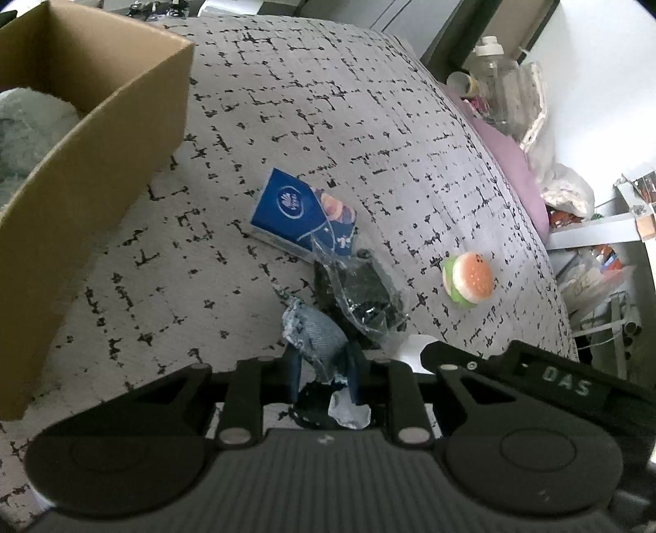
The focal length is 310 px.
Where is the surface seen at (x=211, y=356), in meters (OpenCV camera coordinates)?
(-0.063, 0.046, 0.158)

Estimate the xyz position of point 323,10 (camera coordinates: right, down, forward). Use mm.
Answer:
(-4, -1180, 993)

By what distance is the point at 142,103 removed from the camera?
101 millimetres

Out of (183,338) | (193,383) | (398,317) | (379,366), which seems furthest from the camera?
(398,317)

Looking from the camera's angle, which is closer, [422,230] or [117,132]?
[117,132]

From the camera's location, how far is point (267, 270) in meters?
0.19

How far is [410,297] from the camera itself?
0.24 meters

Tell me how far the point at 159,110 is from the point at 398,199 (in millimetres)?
214

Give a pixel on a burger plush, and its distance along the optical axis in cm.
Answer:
(468, 278), 24.3 cm

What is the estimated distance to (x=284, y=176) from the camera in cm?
19.8

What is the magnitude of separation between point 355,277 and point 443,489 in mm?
152

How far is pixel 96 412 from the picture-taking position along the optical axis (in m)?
0.06

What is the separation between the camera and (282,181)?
195mm

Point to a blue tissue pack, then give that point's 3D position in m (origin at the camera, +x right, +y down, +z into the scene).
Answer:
[301,215], at (-0.014, -0.037, 0.191)

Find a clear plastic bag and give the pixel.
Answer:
[361,292]

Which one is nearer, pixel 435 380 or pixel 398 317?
pixel 435 380

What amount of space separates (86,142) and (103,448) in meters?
0.10

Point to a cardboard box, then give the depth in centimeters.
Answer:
(94,163), 9.2 centimeters

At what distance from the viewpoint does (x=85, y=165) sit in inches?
3.40

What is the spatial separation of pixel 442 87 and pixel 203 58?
16.60 inches

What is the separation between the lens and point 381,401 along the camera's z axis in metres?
0.10

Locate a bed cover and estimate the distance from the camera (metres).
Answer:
(328, 122), 0.262 metres
